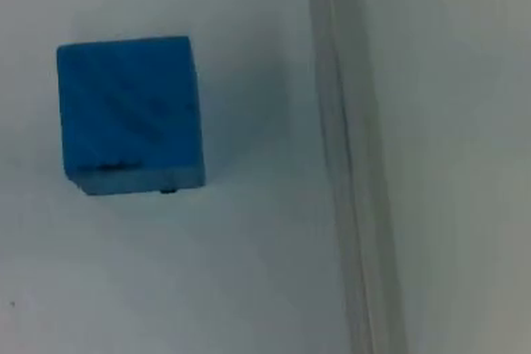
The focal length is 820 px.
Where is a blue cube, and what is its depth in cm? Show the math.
Pixel: (129, 105)
Edge pixels: (125, 41), (136, 192)
Span in the image = sqrt((136 - 125)**2 + (192 - 41)**2) = 151 px
Physical span ~ 6.2 cm
Distance = focal length * physical span / span in the image = 820 * 6.2 / 151 = 33.7 cm
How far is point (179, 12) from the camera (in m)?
0.375
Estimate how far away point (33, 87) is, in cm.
36.6
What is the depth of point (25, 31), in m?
0.371
